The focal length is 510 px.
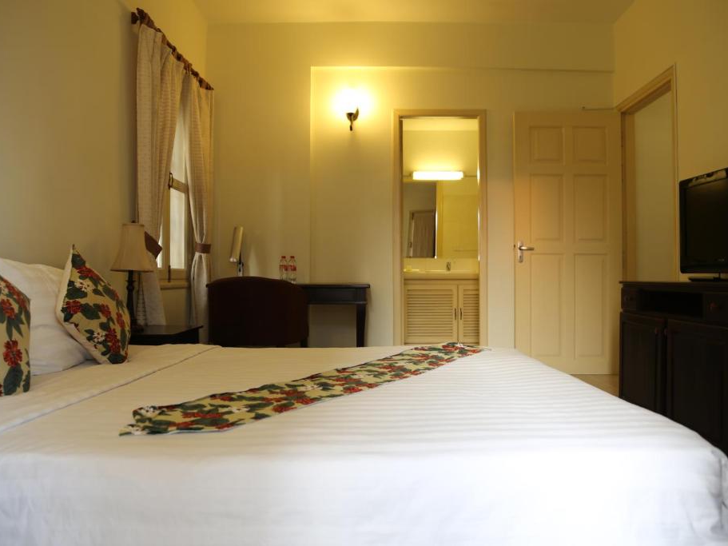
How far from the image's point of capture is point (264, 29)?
14.5ft

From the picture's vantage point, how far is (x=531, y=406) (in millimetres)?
1192

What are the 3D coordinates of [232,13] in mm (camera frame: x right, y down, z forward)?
(-1079, -2134, 4264)

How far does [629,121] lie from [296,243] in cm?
305

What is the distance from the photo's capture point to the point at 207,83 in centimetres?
426

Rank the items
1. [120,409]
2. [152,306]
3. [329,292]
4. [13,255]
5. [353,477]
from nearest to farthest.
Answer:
1. [353,477]
2. [120,409]
3. [13,255]
4. [152,306]
5. [329,292]

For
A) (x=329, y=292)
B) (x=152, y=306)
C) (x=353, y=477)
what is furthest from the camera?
(x=329, y=292)

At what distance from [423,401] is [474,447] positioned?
12.8 inches

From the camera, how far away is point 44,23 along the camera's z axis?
2.36m

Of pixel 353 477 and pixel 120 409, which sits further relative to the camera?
pixel 120 409

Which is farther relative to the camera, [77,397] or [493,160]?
[493,160]

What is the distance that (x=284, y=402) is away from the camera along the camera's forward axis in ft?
4.11

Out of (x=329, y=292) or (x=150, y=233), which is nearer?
(x=150, y=233)

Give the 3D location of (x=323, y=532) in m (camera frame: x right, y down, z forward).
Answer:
(-0.07, 0.43, 0.86)

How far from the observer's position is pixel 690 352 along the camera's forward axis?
2487 millimetres

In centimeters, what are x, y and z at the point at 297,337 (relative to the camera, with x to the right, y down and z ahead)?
(-48, 47, 376)

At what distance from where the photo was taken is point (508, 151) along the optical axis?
446 cm

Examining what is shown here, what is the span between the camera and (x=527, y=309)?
14.2 feet

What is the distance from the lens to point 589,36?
14.4 ft

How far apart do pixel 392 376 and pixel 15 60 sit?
2.04 m

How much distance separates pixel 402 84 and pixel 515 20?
1.08m

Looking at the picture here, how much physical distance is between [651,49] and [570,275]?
5.92 feet

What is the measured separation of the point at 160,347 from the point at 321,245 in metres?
2.40
